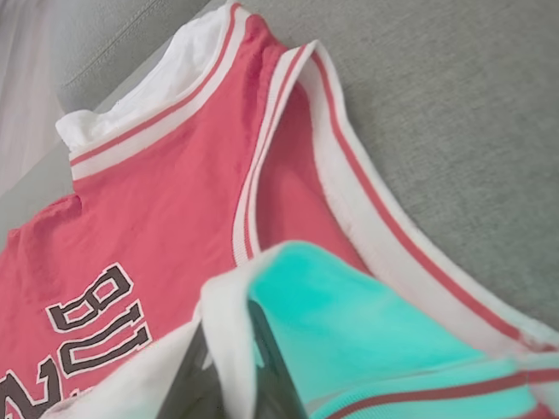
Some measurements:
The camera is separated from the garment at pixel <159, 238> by 223 millimetres.
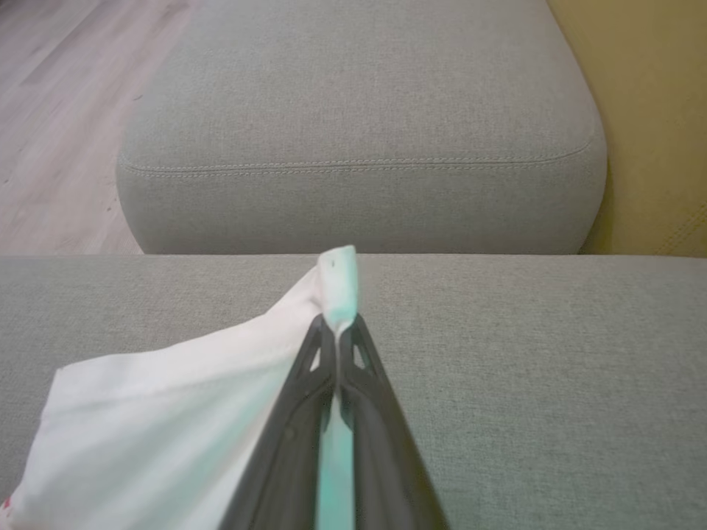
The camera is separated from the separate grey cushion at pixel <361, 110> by 387 millimetres.
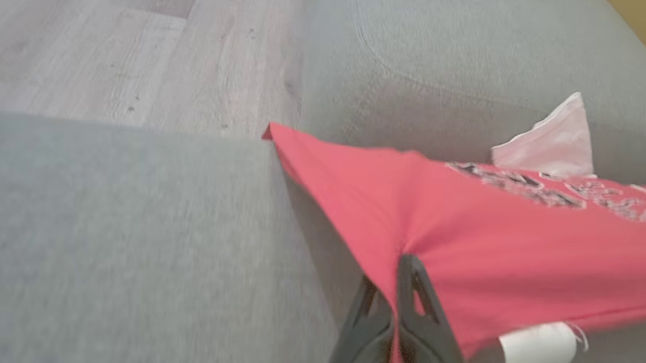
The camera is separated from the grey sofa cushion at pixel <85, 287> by 173 millimetres.
